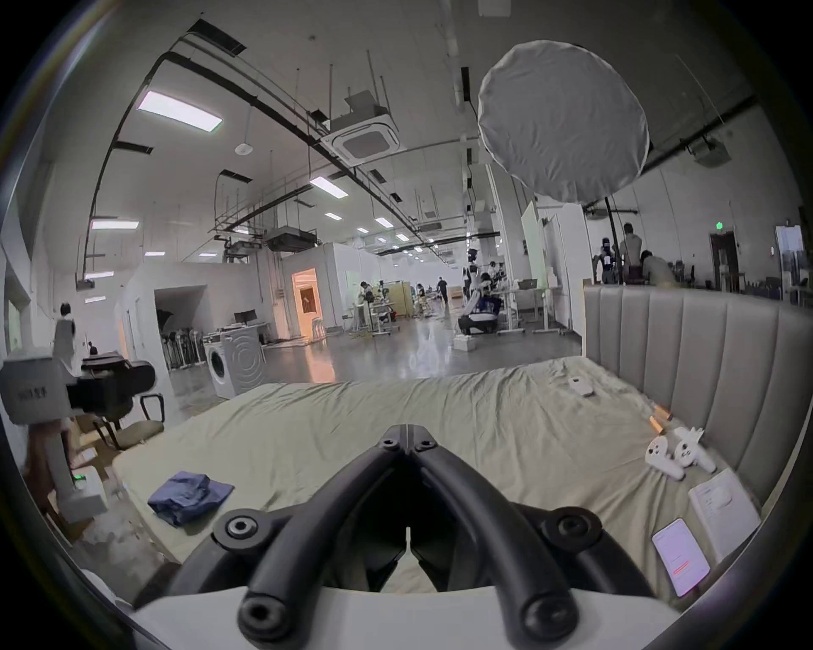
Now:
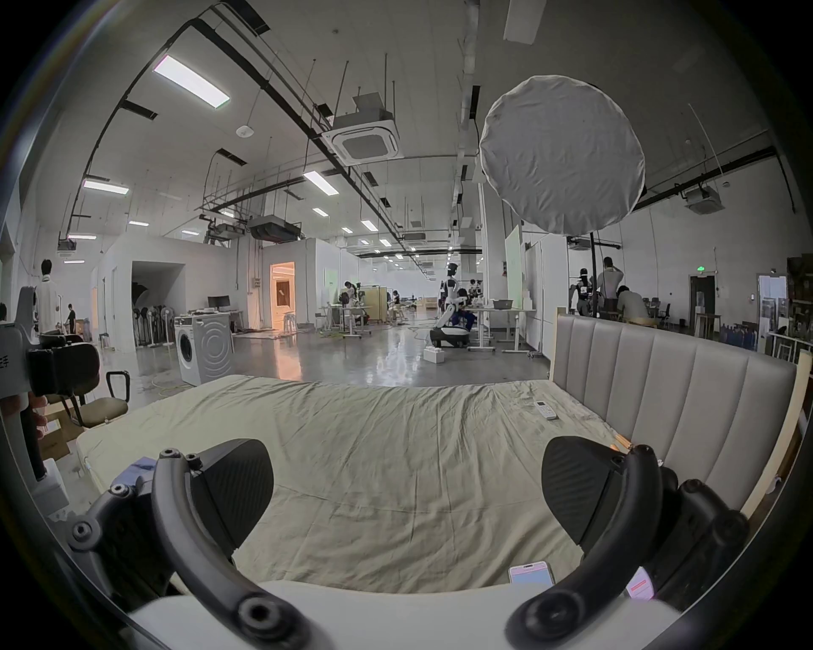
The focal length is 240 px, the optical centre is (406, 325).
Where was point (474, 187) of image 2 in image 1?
[482, 169]
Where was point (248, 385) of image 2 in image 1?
[281, 392]
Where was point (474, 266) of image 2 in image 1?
[495, 249]
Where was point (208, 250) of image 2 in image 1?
[228, 269]
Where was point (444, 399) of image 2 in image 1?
[477, 385]
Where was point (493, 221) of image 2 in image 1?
[506, 201]
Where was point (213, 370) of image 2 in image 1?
[246, 382]
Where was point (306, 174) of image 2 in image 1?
[313, 181]
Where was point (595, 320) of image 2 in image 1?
[622, 288]
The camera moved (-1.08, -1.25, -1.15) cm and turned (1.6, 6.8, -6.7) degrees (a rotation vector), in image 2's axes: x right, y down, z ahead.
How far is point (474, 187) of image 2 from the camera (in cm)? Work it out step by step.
Same point in image 1: (482, 169)
Lens distortion: too large to triangulate
Depth ≈ 645.8 cm
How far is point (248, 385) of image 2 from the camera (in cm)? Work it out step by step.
Same point in image 1: (281, 392)
Lens distortion: too large to triangulate
Depth ≈ 112.4 cm
